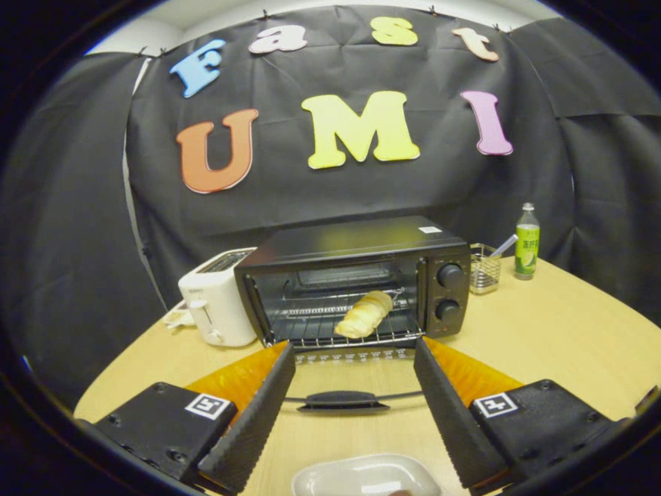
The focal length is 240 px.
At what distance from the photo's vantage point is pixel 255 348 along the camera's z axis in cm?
38.1

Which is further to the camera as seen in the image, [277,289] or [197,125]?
[197,125]

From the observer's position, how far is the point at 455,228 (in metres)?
0.682

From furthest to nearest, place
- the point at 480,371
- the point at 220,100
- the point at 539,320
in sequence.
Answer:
the point at 220,100 → the point at 539,320 → the point at 480,371

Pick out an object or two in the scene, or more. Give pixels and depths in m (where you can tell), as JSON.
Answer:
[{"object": "wooden table", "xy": [560, 336]}, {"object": "pale golden bread roll", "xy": [364, 315], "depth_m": 0.308}, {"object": "black metal toaster oven", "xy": [356, 287], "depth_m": 0.486}, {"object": "glossy white oval dish", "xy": [360, 485]}]

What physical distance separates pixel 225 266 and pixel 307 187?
0.376 m

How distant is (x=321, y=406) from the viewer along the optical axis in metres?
0.225

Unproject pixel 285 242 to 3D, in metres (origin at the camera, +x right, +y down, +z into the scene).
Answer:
(-0.077, -0.011, 0.415)

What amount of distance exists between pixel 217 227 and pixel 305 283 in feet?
1.258

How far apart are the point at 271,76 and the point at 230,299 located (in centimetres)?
80.6

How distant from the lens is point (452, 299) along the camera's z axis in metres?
0.300

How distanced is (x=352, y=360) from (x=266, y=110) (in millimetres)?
801

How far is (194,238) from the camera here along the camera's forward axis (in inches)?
27.89

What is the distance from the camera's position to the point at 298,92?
2.060ft

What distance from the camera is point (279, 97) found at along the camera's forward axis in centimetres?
63.0

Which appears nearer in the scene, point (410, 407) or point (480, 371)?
point (480, 371)

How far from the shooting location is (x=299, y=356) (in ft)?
1.151

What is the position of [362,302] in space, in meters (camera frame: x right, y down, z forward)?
(0.045, 0.088, 0.335)
